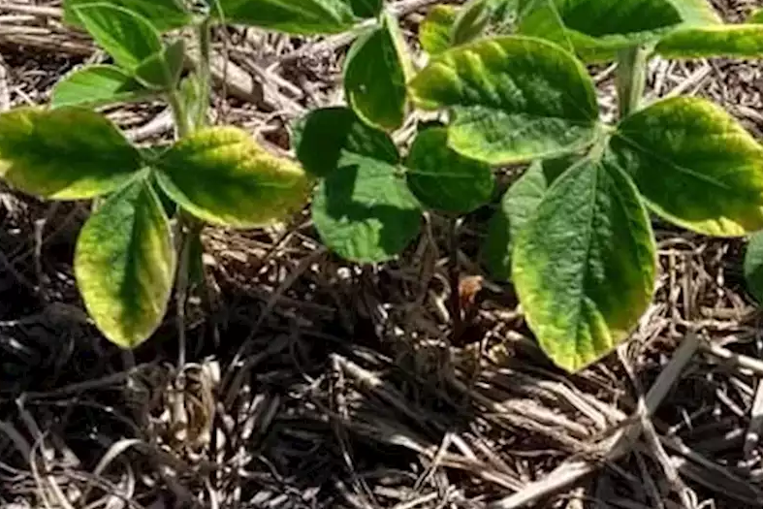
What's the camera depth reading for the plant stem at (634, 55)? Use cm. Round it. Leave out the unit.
79
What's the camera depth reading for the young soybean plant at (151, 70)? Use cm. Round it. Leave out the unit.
76
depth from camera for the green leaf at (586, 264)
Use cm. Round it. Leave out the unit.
73
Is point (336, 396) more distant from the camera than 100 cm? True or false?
False
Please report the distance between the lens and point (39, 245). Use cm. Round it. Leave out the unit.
82
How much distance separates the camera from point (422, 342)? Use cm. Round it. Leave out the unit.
80
